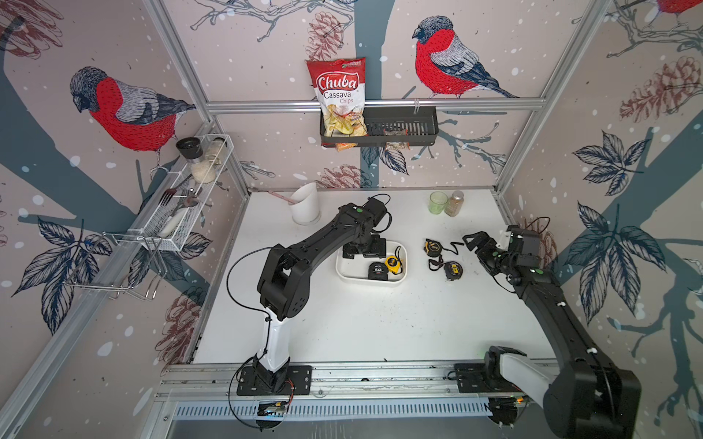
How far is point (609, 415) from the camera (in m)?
0.404
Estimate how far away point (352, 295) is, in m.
0.917
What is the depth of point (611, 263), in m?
0.730
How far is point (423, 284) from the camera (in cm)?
93.8
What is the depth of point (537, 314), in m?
0.538
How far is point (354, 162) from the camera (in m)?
1.188
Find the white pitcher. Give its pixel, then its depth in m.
(306, 211), 1.044 m
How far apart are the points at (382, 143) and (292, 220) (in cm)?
48.7
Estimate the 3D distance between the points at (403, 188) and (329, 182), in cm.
35.0
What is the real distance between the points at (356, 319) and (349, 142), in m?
0.589
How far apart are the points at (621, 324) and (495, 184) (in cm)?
70.5
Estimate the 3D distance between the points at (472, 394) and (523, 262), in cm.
39.5
